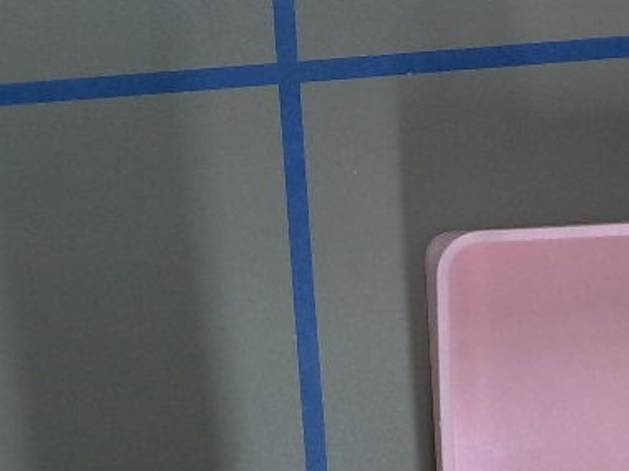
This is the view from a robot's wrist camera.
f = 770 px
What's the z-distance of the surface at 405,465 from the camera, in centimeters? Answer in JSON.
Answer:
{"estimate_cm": 37.0}
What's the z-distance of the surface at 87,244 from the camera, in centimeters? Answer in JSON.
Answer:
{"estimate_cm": 36.3}
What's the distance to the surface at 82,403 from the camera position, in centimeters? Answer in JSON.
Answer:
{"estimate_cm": 37.1}
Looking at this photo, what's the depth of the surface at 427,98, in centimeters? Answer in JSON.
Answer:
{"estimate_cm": 35.5}
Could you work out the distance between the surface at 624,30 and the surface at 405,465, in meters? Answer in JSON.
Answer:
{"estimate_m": 0.228}
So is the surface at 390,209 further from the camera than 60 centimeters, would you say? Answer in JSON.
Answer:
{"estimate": false}
